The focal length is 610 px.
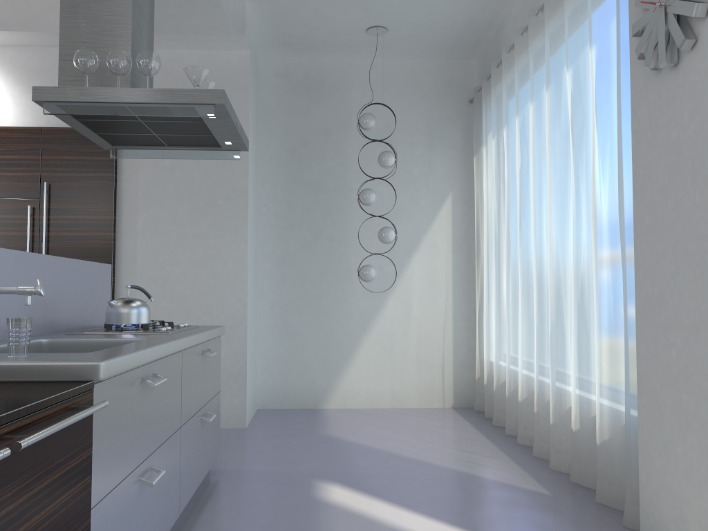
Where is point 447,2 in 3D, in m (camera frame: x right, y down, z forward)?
(0.77, -2.15, 5.02)

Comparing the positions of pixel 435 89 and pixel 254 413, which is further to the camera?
pixel 435 89

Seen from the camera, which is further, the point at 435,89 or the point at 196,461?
the point at 435,89

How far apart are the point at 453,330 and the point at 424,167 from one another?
165 cm

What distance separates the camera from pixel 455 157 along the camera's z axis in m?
6.19

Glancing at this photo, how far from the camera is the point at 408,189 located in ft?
20.2

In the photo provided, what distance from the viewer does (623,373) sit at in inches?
123

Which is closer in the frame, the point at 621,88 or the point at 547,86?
the point at 621,88

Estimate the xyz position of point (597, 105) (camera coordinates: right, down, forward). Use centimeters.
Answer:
(130, -85, 326)

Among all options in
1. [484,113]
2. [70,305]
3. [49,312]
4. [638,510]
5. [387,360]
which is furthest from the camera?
[387,360]

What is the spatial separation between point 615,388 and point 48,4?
4980 millimetres

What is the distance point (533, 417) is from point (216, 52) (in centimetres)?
392

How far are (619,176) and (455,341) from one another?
3.31 metres

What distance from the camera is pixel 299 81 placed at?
6148mm

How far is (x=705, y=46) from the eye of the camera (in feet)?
7.46

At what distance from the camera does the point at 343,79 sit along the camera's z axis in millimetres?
6173

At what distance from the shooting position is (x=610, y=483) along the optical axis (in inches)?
124

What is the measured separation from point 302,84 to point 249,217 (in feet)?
5.59

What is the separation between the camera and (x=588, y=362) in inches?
137

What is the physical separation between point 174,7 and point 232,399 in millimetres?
3077

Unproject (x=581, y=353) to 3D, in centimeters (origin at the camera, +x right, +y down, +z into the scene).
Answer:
(130, 50, 350)

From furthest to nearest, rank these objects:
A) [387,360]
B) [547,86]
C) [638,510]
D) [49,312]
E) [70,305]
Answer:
[387,360] > [547,86] > [70,305] > [49,312] > [638,510]

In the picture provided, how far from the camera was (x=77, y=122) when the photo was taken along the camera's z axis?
3.30 meters
